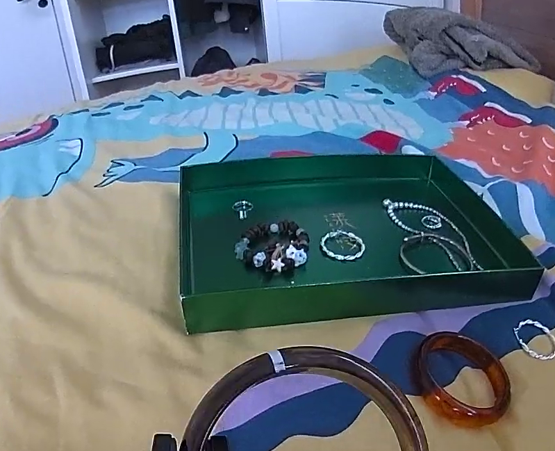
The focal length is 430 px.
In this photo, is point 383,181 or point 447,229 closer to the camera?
point 447,229

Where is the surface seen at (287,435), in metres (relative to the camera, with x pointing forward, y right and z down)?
(0.221, 0.009, 0.116)

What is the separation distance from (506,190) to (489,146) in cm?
16.0

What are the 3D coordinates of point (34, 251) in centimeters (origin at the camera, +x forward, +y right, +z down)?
(38.1, -24.1, 1.6)

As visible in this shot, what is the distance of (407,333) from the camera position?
11.21 inches

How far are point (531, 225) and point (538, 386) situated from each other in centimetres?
21.7

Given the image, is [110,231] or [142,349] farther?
[110,231]

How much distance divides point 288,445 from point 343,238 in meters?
0.213

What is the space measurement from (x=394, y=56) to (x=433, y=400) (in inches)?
42.05

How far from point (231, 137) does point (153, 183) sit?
0.165 metres

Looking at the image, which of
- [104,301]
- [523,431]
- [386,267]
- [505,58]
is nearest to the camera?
[523,431]

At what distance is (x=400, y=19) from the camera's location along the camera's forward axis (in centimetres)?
102.0

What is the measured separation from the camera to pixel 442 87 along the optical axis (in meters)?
0.820

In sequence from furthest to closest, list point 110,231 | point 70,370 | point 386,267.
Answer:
point 110,231
point 386,267
point 70,370

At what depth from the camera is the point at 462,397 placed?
0.242 m

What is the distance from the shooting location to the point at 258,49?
1741mm

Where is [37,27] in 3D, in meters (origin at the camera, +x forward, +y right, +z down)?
(1.785, -1.115, -1.100)

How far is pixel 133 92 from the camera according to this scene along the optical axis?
1058mm

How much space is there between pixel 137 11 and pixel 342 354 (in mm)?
2109

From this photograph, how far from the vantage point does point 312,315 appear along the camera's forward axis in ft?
0.967

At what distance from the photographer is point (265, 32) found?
151.7 cm

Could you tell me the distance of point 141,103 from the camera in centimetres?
87.2

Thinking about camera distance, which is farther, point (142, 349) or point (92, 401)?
point (142, 349)
